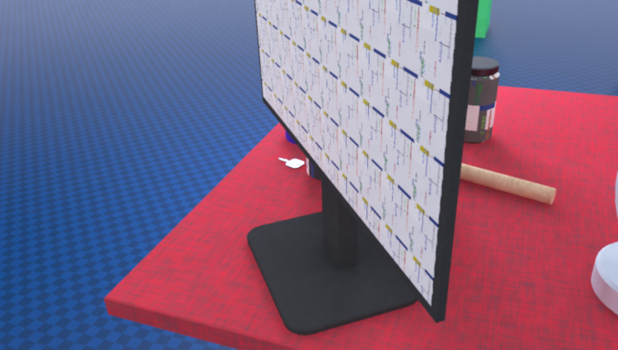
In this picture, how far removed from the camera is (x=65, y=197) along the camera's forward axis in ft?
6.893

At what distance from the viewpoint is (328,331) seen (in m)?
0.634

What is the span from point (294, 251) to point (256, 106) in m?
2.114

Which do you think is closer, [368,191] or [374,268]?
[368,191]

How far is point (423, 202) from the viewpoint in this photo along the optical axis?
17.02 inches

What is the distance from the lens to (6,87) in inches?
125.88

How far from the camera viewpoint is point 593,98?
1.187m

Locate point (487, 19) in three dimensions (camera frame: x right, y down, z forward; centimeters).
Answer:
(117.0, -101.7, 369.9)

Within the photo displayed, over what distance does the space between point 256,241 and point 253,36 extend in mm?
3319

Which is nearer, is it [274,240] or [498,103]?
[274,240]

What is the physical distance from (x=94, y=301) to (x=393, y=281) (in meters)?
1.173

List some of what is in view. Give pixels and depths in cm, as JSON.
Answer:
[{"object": "jar", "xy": [482, 100], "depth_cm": 97.7}]

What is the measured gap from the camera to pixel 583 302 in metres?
0.658

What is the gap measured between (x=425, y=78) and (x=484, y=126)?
65.3 cm

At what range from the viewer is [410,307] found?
0.663 metres

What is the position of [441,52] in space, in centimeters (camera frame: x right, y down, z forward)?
(8.6, -7.9, 36.7)

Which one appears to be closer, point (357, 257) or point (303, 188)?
point (357, 257)

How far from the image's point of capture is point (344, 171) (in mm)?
589
